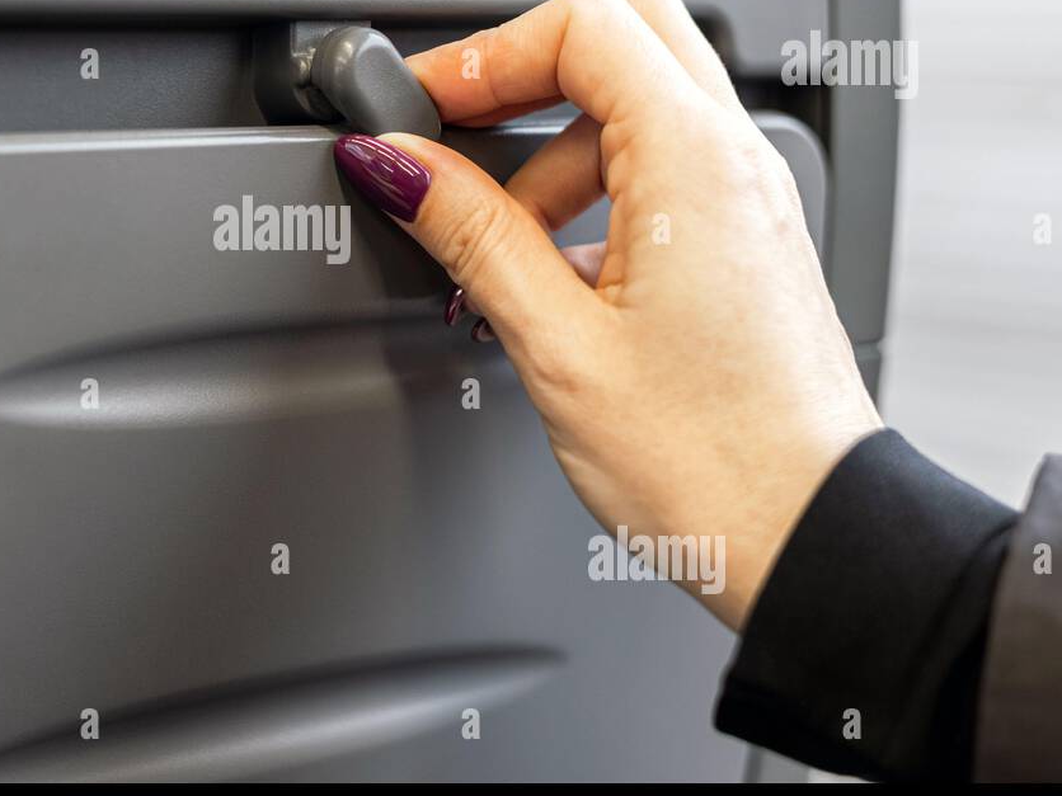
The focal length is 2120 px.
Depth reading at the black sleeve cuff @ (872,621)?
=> 490 millimeters
